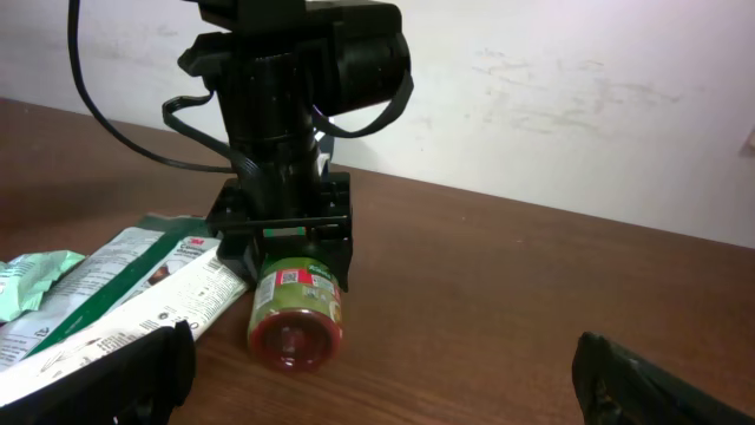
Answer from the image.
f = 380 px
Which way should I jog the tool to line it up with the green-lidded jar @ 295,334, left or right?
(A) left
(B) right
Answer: (A) left
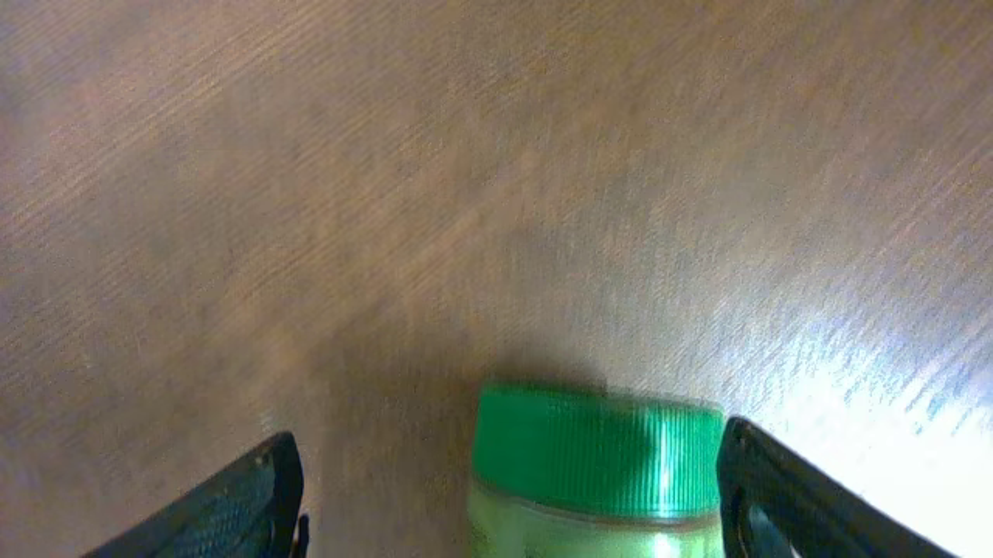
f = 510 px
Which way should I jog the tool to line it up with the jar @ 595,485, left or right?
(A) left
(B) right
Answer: (B) right
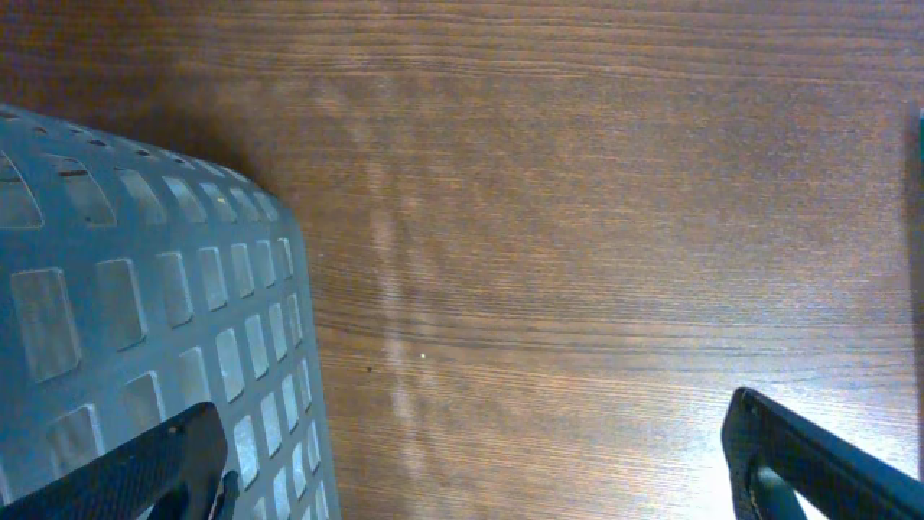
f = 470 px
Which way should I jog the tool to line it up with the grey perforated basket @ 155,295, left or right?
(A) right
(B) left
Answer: (B) left
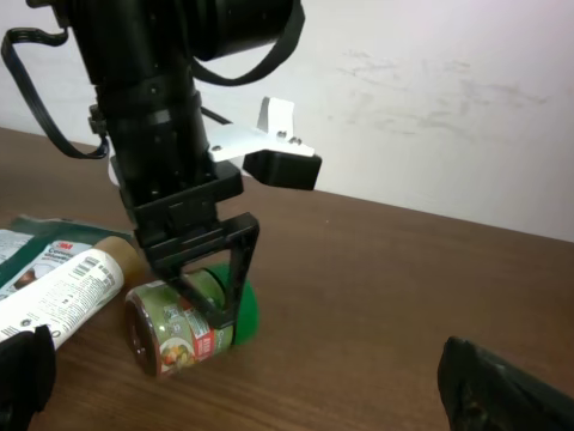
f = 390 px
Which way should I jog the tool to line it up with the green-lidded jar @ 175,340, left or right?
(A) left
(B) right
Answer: (A) left
